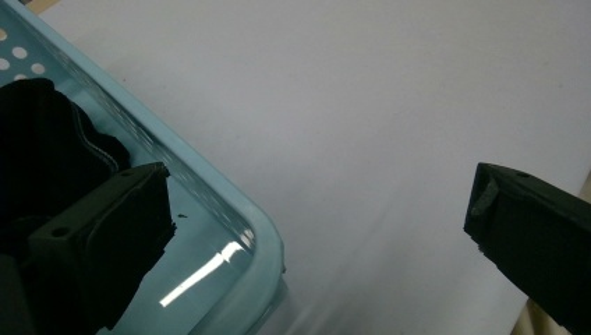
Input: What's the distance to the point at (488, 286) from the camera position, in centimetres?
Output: 14.1 centimetres
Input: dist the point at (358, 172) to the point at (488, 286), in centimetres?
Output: 8.5 centimetres
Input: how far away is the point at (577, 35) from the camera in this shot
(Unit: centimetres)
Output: 20.9 centimetres
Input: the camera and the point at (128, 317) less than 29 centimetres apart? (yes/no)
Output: Yes
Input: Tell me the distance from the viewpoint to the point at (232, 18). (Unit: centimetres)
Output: 27.3 centimetres
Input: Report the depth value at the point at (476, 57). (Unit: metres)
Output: 0.212 metres
